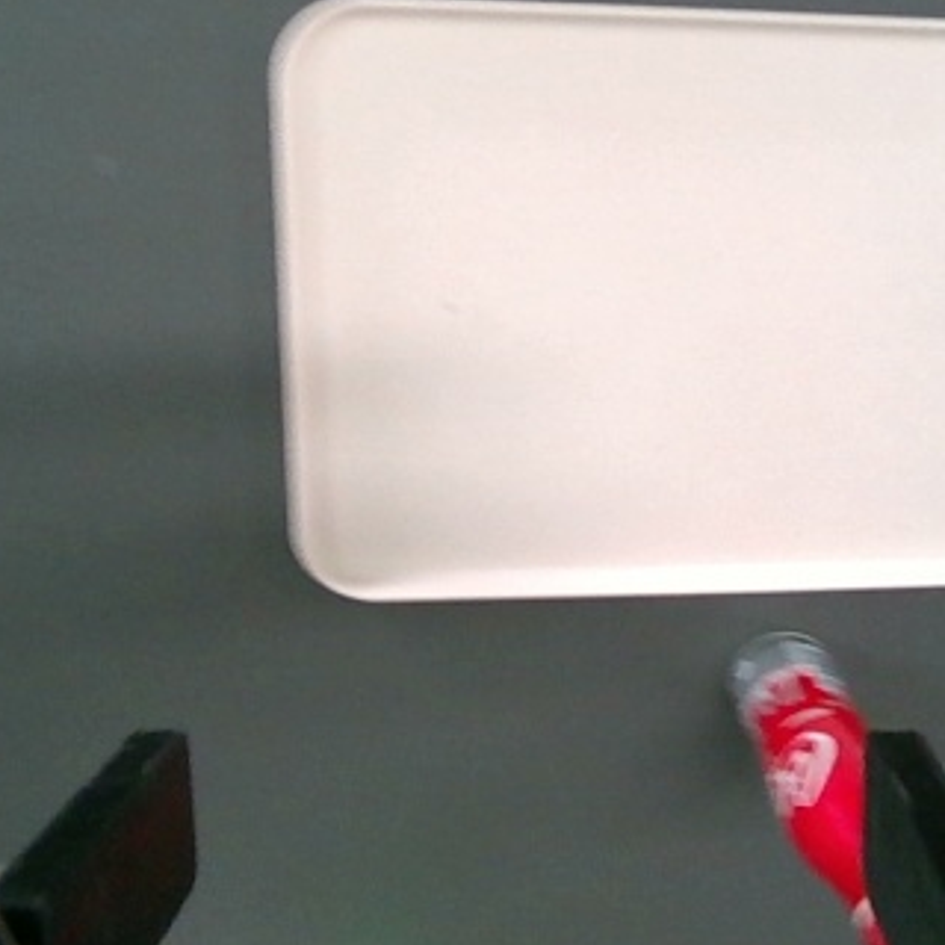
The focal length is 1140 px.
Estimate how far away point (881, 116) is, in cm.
49.5
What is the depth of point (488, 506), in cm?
52.6
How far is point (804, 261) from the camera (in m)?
0.510
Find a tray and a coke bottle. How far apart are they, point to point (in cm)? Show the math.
Tray: pixel (707, 299), depth ≈ 51.0 cm
Coke bottle: pixel (810, 787), depth ≈ 46.5 cm
Gap across the image ≈ 20.5 cm
Depth gap = 51.0 − 46.5 = 4.5 cm
Total distance = √(gap across the image² + depth gap²) = √(20.5² + 4.5²) = 21.0 cm
